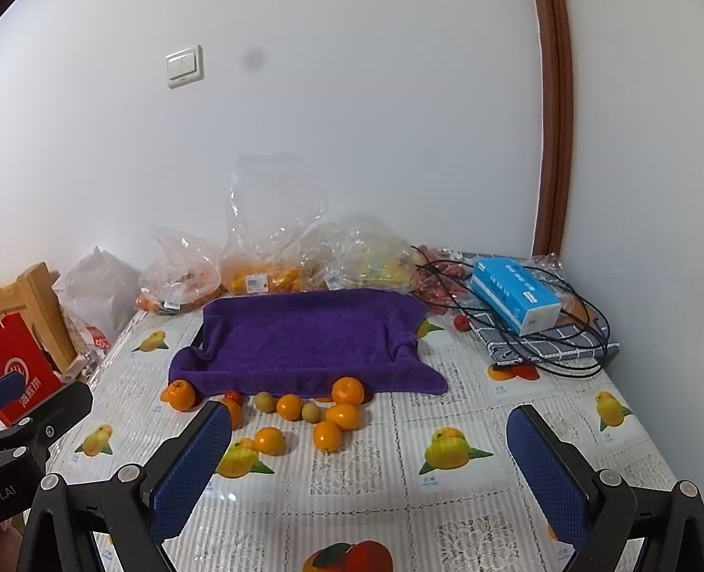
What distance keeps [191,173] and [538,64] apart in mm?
821

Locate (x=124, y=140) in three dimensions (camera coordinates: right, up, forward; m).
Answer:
(-0.552, 0.364, 0.595)

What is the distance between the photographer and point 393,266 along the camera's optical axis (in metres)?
0.56

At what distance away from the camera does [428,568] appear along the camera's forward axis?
0.20 m

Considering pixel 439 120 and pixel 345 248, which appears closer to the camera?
pixel 345 248

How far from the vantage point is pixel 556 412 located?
34.0 centimetres

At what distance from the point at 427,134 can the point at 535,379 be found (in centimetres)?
51.3

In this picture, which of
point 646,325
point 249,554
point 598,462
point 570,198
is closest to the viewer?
point 249,554

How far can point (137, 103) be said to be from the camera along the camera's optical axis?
555 millimetres

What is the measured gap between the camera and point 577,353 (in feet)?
1.37

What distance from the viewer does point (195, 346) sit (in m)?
0.48

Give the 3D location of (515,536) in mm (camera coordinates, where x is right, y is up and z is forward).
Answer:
(155, -237, 215)

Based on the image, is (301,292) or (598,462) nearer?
(598,462)

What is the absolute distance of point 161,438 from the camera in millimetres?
350

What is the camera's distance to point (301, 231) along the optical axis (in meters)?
0.56

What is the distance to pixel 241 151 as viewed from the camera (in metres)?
0.64

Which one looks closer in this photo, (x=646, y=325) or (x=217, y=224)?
(x=646, y=325)

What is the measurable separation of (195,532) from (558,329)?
0.60 m

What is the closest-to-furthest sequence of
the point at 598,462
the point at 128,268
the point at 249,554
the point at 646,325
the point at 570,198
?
1. the point at 249,554
2. the point at 598,462
3. the point at 646,325
4. the point at 570,198
5. the point at 128,268

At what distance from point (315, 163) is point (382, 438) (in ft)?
1.78

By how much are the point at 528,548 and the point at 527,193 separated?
712mm

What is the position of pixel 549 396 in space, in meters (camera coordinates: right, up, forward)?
(0.266, -0.146, 0.366)

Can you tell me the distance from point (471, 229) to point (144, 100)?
83.3 centimetres
